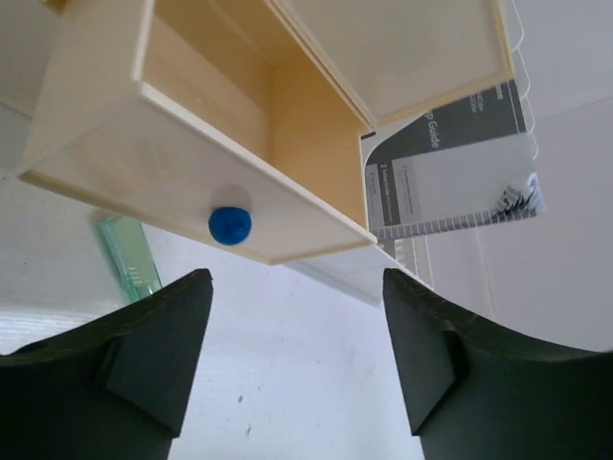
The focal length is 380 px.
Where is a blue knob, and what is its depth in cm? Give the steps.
Pixel: (228, 222)
Edge pixels: (209, 226), (251, 226)
Size in the image = 251 - 209 = 42 px
Actual size ≈ 1.8 cm
Depth = focal length * actual size / size in the image = 380 * 1.8 / 42 = 16.3 cm
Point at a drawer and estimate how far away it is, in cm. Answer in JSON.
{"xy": [182, 109], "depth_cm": 10.9}
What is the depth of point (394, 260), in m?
0.446
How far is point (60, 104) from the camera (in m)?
0.124
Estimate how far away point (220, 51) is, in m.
0.236
